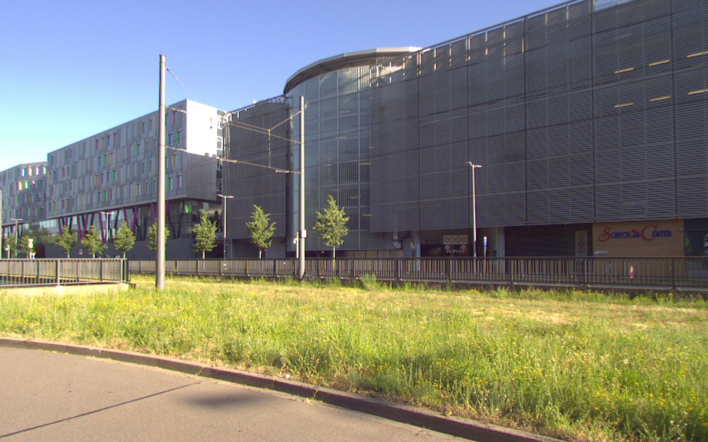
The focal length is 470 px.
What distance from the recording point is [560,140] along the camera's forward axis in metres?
43.1

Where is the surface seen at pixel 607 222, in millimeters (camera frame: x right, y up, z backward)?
(20474, -173, -40629)

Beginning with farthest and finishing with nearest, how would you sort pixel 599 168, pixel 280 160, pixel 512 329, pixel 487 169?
1. pixel 280 160
2. pixel 487 169
3. pixel 599 168
4. pixel 512 329

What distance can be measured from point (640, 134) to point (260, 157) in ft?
149

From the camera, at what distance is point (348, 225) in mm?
55540

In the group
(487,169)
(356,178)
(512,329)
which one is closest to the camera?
(512,329)

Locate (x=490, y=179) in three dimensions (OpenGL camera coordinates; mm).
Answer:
(12838, 3815, -46501)

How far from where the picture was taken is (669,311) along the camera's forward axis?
13.4 metres

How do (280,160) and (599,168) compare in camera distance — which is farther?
(280,160)

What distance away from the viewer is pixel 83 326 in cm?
885

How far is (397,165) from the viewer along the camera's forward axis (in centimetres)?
5252

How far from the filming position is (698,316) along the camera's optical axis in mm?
11610

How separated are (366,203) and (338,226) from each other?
11.3 meters

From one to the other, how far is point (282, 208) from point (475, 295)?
154 ft

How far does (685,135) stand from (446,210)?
19.4 m

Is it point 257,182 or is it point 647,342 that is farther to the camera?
point 257,182

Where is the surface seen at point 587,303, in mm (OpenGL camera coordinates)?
(7306, -2545, -15536)

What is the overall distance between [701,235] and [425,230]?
2260 centimetres

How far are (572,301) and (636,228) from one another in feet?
93.5

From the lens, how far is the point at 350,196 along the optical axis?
55.6m

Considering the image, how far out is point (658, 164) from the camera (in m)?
39.0

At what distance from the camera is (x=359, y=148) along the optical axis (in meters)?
55.8
